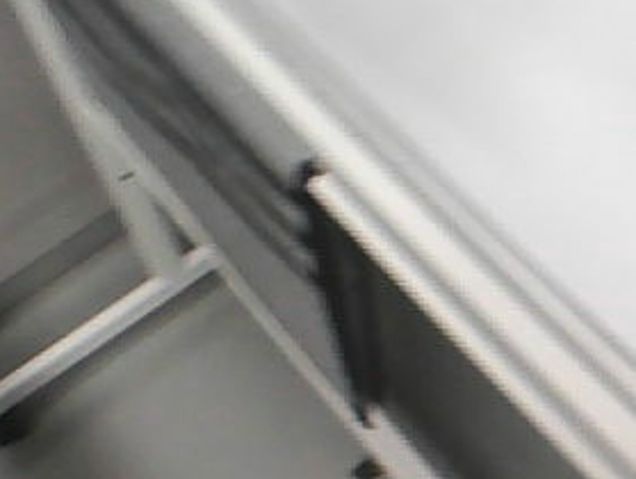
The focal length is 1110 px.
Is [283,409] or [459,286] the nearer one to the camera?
[459,286]

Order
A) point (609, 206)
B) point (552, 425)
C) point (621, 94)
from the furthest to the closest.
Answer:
point (552, 425), point (609, 206), point (621, 94)

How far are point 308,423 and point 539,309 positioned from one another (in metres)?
0.926

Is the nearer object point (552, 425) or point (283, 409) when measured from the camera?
point (552, 425)

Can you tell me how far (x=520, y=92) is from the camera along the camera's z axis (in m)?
0.301

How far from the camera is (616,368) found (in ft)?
1.118

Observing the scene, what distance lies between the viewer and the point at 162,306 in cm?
135.4

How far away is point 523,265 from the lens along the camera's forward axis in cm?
36.2

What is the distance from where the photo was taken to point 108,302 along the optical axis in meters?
1.357

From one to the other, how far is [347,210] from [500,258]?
15.1cm

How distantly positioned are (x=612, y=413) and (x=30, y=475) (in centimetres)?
102.7

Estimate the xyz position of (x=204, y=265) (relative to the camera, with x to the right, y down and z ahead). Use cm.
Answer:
(-13.5, 3.1, 132.2)

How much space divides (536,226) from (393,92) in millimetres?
69

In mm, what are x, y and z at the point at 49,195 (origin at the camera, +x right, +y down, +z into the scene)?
(-299, -49, 1249)

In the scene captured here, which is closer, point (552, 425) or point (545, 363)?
point (545, 363)

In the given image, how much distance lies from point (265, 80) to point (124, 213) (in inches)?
29.43

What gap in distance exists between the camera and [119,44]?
2.205ft

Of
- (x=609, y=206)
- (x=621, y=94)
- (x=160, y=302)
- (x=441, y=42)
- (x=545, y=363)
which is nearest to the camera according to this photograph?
(x=621, y=94)

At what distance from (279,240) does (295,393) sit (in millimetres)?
692

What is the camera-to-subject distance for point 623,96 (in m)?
0.261

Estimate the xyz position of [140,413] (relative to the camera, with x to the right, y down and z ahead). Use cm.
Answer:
(-21.0, 20.6, 130.7)

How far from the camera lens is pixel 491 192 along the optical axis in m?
0.353

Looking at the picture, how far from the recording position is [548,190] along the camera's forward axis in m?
0.319
